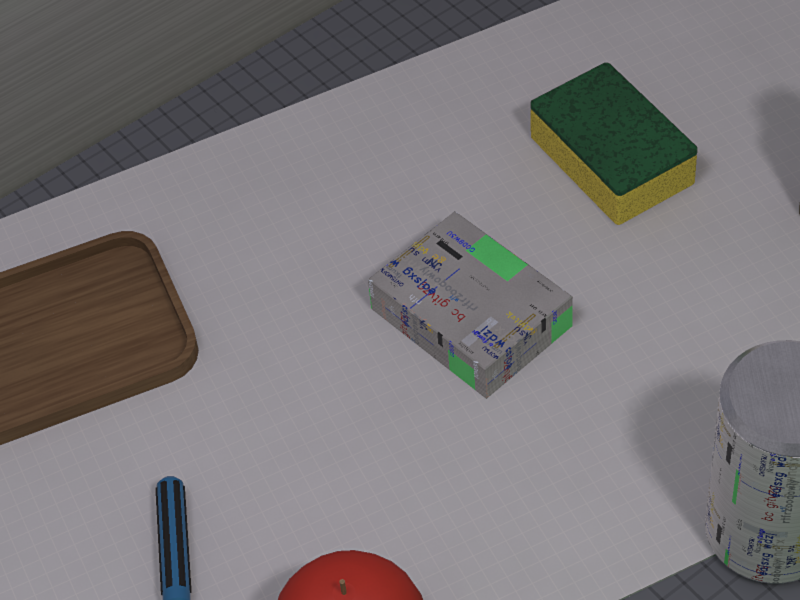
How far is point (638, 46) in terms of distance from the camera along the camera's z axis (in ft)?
3.98

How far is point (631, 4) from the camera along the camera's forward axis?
4.058 feet

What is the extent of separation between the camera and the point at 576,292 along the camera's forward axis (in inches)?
43.07

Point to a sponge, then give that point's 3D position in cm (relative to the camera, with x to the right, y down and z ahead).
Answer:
(613, 143), at (12.3, -9.0, 112.0)

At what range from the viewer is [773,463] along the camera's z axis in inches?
34.85

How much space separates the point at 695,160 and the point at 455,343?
0.19 meters

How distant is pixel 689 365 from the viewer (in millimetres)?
1058

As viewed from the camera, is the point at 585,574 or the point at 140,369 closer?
the point at 585,574

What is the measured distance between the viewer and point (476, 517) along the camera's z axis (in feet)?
3.30

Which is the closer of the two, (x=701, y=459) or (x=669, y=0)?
(x=701, y=459)

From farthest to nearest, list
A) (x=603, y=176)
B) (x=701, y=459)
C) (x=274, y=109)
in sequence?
(x=274, y=109)
(x=603, y=176)
(x=701, y=459)

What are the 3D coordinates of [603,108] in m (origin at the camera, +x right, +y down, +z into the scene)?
(0.119, -0.112, 1.137)

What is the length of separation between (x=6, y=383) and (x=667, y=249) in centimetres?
38.1

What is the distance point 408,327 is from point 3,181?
48.6 cm

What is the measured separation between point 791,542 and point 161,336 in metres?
0.37

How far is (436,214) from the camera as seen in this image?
3.730 feet

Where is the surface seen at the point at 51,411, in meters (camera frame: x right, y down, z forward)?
(-0.189, 0.061, 1.052)

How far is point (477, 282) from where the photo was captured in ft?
3.50
